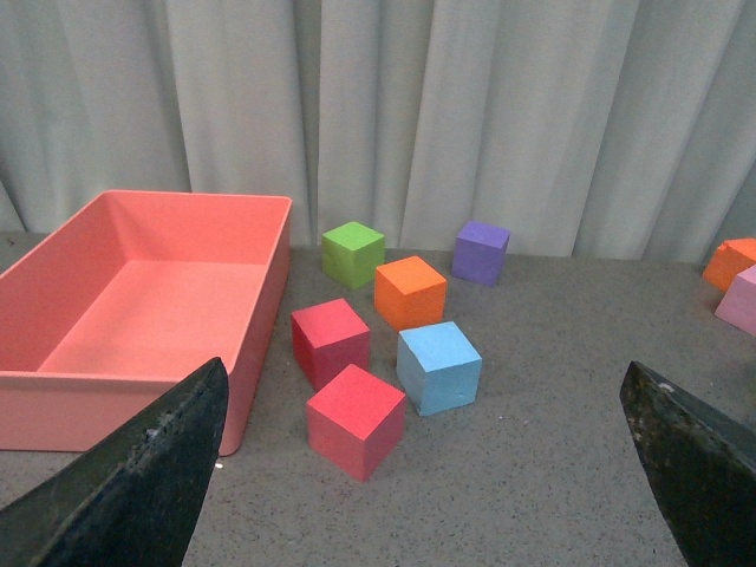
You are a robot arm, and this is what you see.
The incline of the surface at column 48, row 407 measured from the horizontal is 84 deg.
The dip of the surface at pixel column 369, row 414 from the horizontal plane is 2 deg.
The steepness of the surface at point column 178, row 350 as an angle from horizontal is 1 deg.
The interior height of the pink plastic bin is 10 cm.
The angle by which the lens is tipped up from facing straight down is 58 deg.
